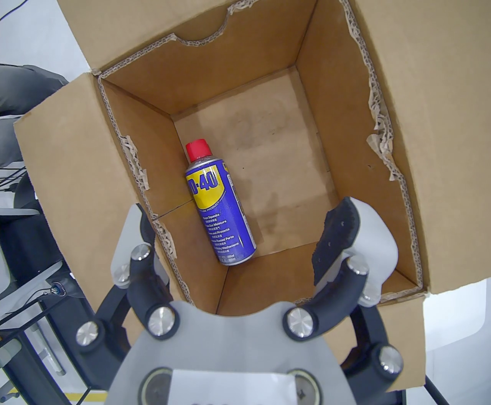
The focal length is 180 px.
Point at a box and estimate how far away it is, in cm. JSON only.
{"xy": [338, 115], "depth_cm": 20.9}
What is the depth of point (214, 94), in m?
0.288
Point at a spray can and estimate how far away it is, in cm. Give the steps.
Pixel: (219, 206)
Edge pixels: (193, 141), (241, 263)
Size in the image = √((241 - 193)² + (263 - 141)²) = 131 px
Actual size ≈ 19.2 cm
Distance from the camera = focal length × actual size / size in the image = 180 × 19.2 / 131 = 26.4 cm
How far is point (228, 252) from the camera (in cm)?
26.9
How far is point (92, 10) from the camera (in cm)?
13.9
